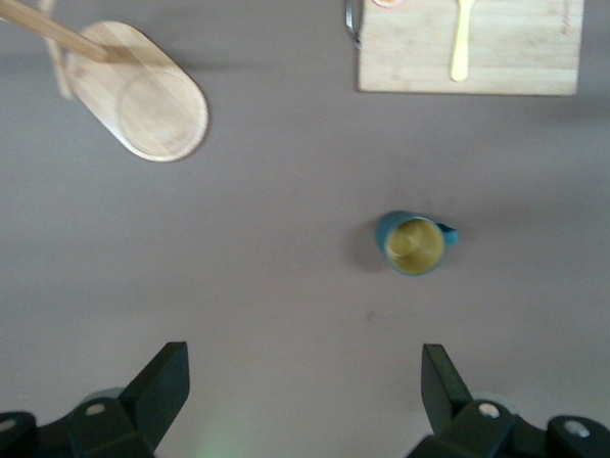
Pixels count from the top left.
- distance left right from fingers to the cup located at (x=414, y=242) in inches? Roughly is fine.
= right: 5
- find the forward offset of the cup located at (x=414, y=242) from the fingertips along the tool axis
Use inches. Roughly is fine. Number only.
= 16
